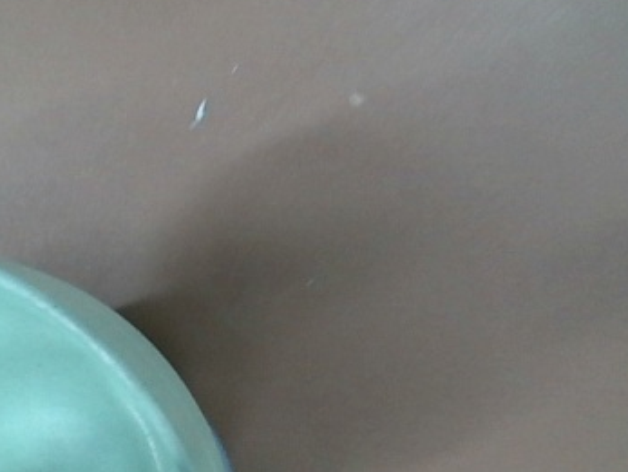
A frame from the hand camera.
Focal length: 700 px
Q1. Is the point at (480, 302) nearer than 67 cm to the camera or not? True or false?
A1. true

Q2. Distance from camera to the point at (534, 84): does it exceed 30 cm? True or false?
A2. false

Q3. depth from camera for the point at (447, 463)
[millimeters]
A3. 282 mm

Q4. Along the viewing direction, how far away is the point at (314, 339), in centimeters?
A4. 27.7 cm

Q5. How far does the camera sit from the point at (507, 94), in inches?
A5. 10.1 in

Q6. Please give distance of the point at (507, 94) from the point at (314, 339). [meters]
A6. 0.117 m

